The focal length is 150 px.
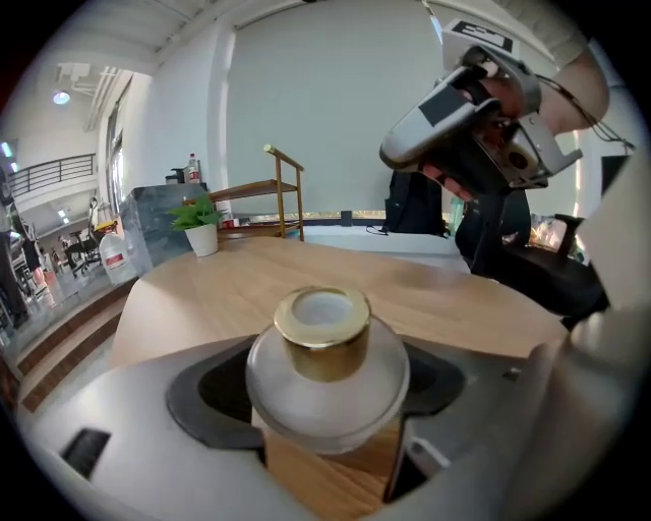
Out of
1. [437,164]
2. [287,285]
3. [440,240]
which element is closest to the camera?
[437,164]

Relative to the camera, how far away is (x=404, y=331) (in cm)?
15.5

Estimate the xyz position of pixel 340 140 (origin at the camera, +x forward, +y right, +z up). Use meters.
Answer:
(0.851, 0.092, 0.780)

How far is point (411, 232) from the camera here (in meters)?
0.856

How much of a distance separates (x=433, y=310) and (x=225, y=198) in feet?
3.707

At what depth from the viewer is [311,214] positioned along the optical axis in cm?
118.6

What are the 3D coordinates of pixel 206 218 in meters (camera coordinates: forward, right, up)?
(0.374, -0.345, 0.124)

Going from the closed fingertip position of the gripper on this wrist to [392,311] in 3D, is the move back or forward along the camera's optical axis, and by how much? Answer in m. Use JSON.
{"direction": "forward", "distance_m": 0.078}

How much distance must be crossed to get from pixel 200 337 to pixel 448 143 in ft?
1.054

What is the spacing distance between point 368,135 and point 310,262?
0.975 m

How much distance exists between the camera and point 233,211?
111.9 centimetres

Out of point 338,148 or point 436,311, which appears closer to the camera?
point 436,311

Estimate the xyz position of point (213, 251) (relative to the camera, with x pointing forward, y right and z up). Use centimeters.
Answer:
(45.9, -38.7, 3.1)

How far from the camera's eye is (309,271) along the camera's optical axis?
1.019ft

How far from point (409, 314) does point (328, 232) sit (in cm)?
83.0

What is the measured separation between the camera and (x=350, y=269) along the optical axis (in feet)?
1.034

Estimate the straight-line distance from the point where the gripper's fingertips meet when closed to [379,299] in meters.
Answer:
0.126

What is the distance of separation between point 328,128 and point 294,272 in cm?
103.3

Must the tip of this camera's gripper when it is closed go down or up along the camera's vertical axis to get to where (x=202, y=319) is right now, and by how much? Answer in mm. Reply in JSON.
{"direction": "down", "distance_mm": 30}

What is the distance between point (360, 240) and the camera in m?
0.882

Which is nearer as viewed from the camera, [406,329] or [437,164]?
[437,164]

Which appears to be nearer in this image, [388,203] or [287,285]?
[287,285]

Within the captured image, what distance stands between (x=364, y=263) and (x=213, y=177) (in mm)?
1246

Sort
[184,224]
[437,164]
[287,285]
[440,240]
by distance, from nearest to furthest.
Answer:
[437,164] → [287,285] → [184,224] → [440,240]

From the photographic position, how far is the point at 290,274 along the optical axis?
0.303m

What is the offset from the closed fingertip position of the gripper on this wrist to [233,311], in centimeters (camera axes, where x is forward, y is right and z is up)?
(8.6, -14.1, -2.0)

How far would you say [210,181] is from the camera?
0.891m
